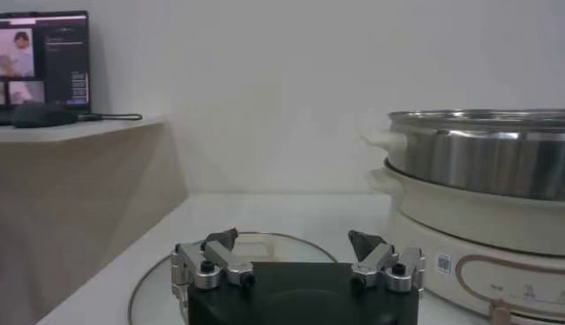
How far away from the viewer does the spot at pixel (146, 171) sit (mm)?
795 mm
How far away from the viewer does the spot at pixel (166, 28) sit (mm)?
708 mm
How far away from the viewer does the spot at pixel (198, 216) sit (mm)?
630 mm
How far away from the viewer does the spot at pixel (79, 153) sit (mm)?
798 mm
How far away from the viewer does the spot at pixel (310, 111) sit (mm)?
718 mm
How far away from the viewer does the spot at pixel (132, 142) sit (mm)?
780 mm
